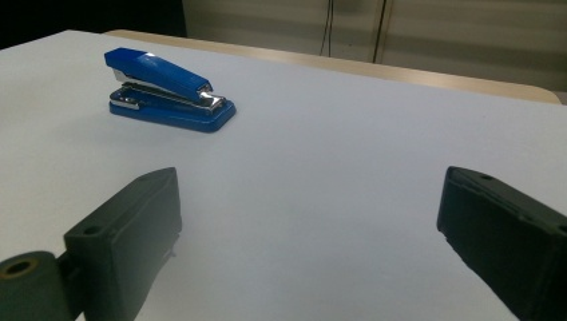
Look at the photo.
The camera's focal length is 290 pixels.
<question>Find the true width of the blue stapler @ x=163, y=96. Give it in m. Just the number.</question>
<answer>0.057</answer>
